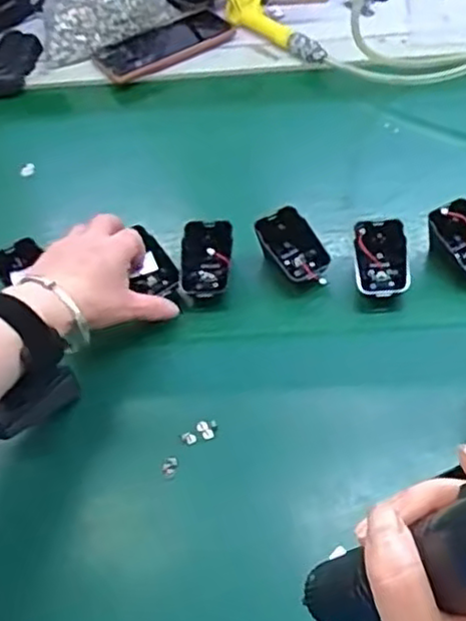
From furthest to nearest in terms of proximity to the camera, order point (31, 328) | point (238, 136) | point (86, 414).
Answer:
1. point (238, 136)
2. point (86, 414)
3. point (31, 328)

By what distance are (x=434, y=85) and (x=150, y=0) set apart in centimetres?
36.4

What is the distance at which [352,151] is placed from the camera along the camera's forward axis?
0.790 m

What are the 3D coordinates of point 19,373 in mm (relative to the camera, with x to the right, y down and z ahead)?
(-143, 44, 479)

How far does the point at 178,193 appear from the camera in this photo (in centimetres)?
87.9

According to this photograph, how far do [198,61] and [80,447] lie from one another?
516 mm

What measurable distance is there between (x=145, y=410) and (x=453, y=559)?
351 millimetres

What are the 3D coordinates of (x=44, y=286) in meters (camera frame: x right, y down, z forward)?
(-0.133, -0.015, 0.508)

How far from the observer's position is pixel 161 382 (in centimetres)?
55.2

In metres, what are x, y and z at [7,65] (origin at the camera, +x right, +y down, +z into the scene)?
(-0.262, -0.286, 0.864)

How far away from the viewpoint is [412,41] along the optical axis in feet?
2.715

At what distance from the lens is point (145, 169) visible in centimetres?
86.7

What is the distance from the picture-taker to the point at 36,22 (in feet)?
3.014

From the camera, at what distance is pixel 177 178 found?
0.869 meters

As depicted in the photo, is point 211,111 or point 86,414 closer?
point 86,414

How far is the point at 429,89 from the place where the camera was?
29.23 inches

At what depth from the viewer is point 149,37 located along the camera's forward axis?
0.881 meters

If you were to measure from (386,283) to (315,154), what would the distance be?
11.36 inches

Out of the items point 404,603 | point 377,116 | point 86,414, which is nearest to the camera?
point 404,603

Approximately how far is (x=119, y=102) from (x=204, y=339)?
1.261ft

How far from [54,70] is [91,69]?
0.043m

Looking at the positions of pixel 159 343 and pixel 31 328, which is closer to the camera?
pixel 31 328

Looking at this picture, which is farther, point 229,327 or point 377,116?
point 377,116
